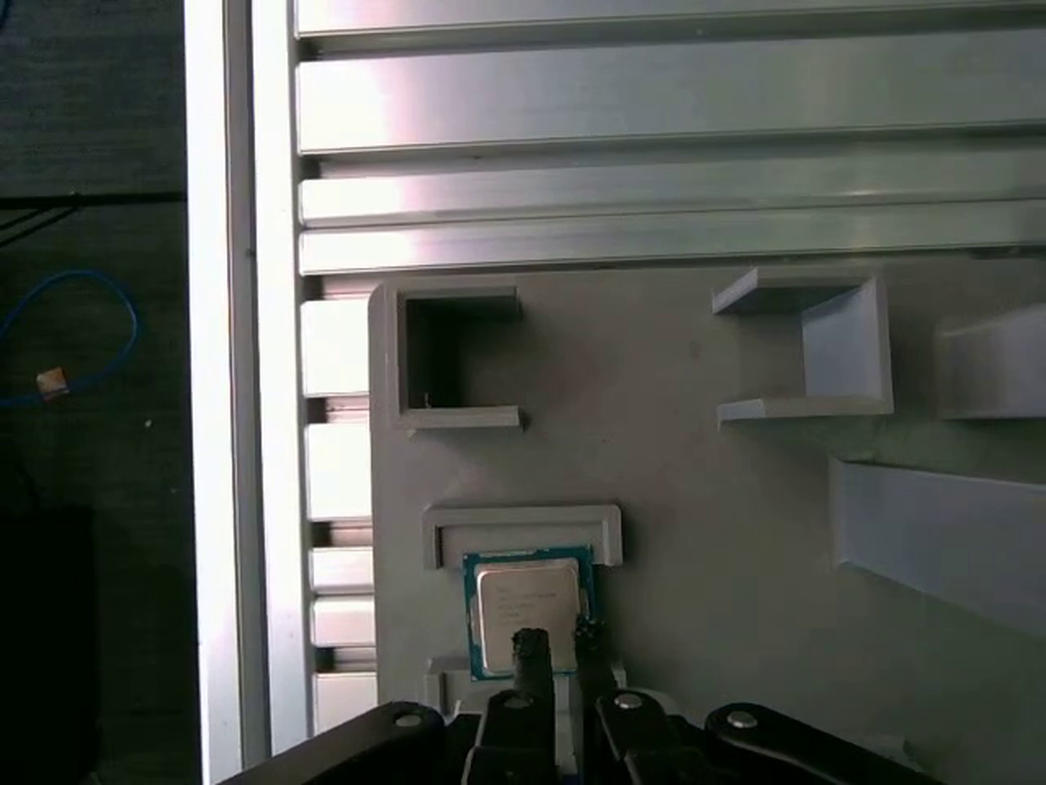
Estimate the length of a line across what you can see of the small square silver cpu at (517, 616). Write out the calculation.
Actual span ≈ 3.0 cm
Endpoints: (473, 620), (577, 613)
Span in pixels = √((577 - 473)² + (620 - 613)²) = 104 px
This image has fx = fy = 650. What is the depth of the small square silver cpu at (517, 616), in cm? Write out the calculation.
Distance from the camera = focal length × actual span / span in pixels = 650 × 3.0 / 104 = 18.8 cm
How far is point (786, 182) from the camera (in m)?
0.210
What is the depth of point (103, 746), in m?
1.063
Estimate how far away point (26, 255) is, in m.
1.100
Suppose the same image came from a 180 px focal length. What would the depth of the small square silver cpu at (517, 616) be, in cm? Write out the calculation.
Distance from the camera = focal length × actual span / span in pixels = 180 × 3.0 / 104 = 5.2 cm
